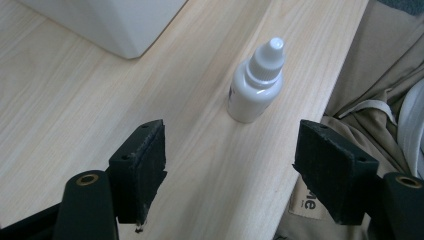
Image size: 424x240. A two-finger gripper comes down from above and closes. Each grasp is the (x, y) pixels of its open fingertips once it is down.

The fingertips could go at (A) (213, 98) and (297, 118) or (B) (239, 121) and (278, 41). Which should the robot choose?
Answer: B

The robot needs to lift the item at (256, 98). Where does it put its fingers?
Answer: [[224, 117], [287, 40]]

